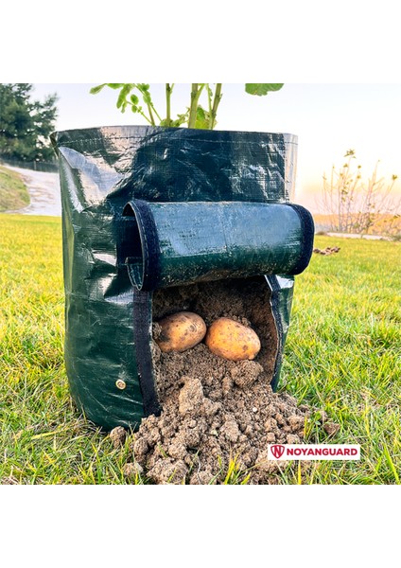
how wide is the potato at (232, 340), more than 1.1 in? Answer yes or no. Yes.
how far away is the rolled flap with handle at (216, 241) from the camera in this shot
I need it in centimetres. 94.3
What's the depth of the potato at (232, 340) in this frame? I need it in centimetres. 106.4
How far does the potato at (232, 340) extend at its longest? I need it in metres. 0.083
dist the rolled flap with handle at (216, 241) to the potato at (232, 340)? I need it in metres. 0.186
